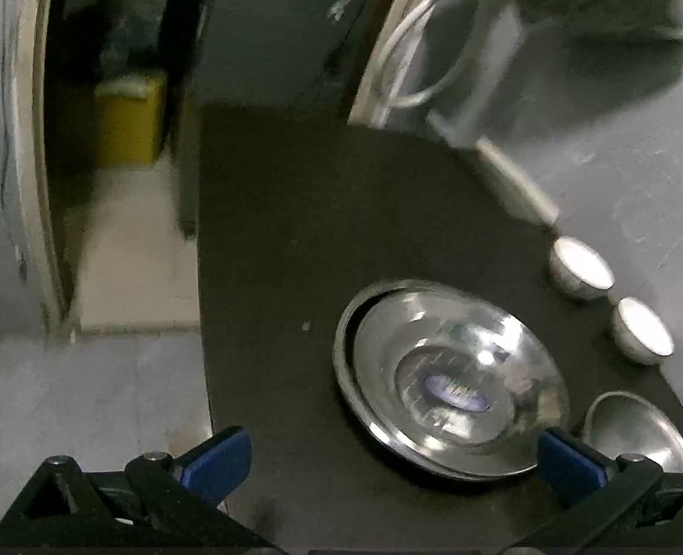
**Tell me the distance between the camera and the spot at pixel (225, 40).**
About 40.4 in

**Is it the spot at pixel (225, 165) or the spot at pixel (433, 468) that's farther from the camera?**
The spot at pixel (225, 165)

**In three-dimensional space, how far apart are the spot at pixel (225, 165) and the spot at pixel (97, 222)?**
About 47.1 in

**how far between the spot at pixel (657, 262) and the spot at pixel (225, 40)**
About 43.0 in

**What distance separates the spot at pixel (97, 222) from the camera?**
About 55.1 in

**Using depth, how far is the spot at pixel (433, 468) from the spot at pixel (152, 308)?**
About 45.0 in

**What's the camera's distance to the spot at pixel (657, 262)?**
About 17.4 in

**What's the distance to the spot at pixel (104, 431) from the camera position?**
About 36.1 in

